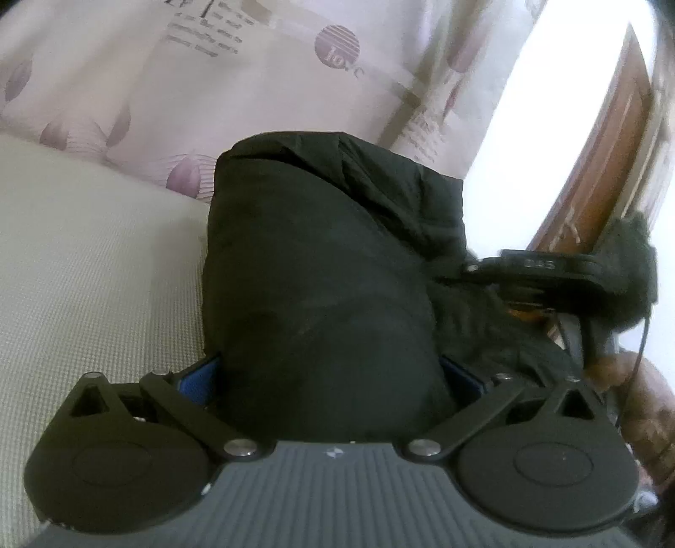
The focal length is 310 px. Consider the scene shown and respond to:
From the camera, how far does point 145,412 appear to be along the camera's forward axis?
8.1cm

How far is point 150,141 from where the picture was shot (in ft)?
1.260

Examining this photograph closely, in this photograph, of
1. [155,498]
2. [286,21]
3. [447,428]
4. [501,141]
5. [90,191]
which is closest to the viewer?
[155,498]

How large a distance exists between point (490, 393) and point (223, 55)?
0.494 meters

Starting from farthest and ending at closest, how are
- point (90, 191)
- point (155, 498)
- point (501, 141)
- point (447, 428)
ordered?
point (501, 141)
point (90, 191)
point (447, 428)
point (155, 498)

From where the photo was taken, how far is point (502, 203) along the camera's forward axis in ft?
2.451

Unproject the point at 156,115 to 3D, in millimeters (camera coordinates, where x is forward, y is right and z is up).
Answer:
(363, -271, 255)

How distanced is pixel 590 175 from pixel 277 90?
1.139 meters

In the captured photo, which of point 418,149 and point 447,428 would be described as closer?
point 447,428

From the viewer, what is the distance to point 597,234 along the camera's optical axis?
3.379 ft

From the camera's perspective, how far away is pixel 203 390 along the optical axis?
108mm

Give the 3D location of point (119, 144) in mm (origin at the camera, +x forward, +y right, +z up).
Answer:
(363, -337, 217)

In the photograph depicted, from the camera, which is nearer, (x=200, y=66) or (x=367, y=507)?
(x=367, y=507)

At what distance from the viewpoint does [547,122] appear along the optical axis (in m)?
0.661

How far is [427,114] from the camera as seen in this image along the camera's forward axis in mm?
458

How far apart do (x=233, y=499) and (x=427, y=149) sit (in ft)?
1.952

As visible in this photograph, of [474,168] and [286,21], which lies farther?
[474,168]

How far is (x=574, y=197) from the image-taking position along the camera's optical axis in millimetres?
839

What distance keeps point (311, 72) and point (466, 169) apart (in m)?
0.395

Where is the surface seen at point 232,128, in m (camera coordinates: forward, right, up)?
(0.431, -0.165, 0.247)

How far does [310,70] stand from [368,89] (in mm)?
110

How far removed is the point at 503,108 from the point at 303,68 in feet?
1.642

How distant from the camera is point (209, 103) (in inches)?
15.32
